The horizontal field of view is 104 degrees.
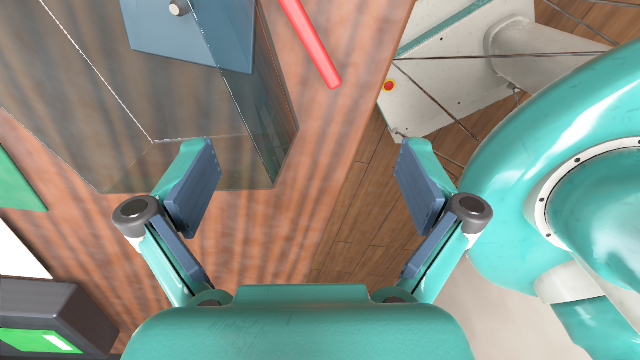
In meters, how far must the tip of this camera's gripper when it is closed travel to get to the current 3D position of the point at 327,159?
0.332

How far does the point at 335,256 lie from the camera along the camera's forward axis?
6.745ft

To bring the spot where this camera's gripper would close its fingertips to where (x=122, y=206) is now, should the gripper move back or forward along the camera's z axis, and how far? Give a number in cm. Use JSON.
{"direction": "back", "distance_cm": 4.5}

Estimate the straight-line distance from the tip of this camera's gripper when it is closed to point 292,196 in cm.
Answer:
40.0

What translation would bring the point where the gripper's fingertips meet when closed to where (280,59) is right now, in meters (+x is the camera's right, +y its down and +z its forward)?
(-0.048, -0.153, 0.214)

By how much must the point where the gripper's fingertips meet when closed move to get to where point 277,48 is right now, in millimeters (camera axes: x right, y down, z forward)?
(-51, -164, 204)

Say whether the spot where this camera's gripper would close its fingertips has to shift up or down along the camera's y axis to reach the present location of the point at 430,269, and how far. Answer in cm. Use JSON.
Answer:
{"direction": "down", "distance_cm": 4.0}

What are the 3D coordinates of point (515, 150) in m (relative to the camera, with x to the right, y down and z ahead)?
(0.243, -0.037, 0.315)

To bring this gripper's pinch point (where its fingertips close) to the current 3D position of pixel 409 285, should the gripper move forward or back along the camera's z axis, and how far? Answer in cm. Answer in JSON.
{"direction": "back", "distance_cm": 5.8}

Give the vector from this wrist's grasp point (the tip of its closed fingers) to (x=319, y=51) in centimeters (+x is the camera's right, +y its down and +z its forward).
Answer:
(0.6, -15.3, 19.2)

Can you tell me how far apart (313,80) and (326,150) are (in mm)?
126

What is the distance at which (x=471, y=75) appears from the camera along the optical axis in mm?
886

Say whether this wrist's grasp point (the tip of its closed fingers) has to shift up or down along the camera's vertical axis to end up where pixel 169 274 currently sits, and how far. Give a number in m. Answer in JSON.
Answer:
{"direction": "down", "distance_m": 0.042}

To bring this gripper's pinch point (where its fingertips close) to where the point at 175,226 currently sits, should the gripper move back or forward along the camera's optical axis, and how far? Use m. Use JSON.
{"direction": "back", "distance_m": 0.027}

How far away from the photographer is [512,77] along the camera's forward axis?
750mm

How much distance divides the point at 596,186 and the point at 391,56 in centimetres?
27.0

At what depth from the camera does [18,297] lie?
67.8 centimetres

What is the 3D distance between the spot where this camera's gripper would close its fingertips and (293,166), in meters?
0.343

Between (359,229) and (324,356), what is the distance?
71.91 inches

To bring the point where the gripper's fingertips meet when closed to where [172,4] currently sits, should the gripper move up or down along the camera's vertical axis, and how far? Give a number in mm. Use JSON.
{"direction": "up", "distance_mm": 173}
